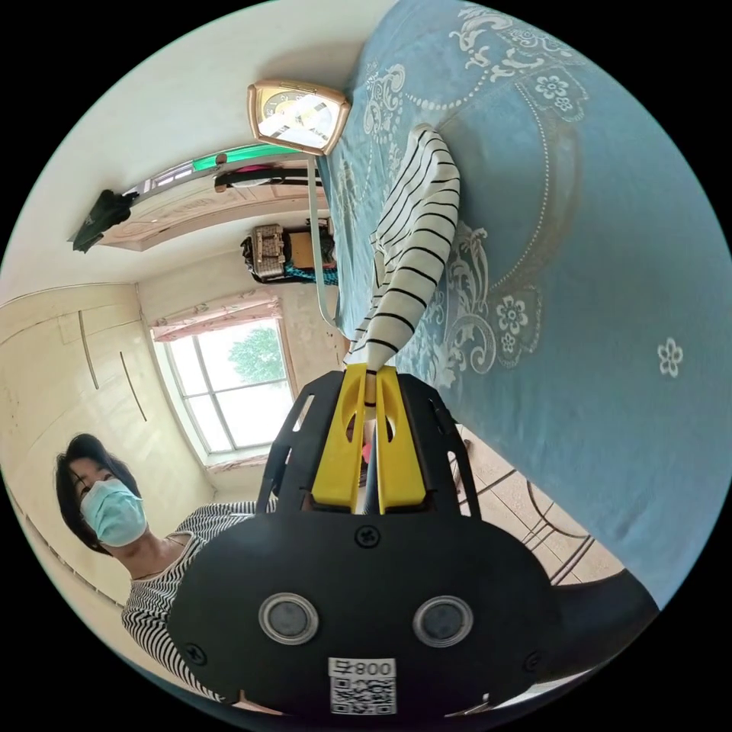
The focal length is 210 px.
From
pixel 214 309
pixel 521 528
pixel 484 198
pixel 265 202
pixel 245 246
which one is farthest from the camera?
pixel 214 309

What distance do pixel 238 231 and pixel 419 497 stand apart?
3093mm

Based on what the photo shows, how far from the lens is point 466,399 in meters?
0.317

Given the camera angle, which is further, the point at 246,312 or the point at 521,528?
the point at 246,312

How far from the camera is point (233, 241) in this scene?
229.6cm

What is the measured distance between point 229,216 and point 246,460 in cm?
427.4

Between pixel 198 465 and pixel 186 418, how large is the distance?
109.6 centimetres

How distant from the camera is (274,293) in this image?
3.203m

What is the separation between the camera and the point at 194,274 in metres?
2.600

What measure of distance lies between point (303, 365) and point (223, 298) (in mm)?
1836

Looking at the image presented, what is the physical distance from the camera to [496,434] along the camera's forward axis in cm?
26.1

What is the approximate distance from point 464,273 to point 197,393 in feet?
15.855

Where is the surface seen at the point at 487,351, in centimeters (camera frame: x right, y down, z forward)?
(16.0, -2.8, 26.5)

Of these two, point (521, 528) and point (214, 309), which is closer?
point (521, 528)

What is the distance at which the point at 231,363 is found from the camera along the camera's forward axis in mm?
3503

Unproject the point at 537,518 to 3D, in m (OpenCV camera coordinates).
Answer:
(0.871, 0.758, 0.744)

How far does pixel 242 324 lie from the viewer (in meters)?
3.158

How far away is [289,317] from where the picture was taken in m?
3.434

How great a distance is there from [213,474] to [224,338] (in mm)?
3071

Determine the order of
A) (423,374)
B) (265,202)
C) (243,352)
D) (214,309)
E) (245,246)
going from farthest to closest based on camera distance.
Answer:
(243,352)
(214,309)
(245,246)
(265,202)
(423,374)

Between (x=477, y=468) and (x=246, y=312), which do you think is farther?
(x=246, y=312)

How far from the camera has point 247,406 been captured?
154.61 inches

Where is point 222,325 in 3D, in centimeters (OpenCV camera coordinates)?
(-246.7, -77.0, 303.9)
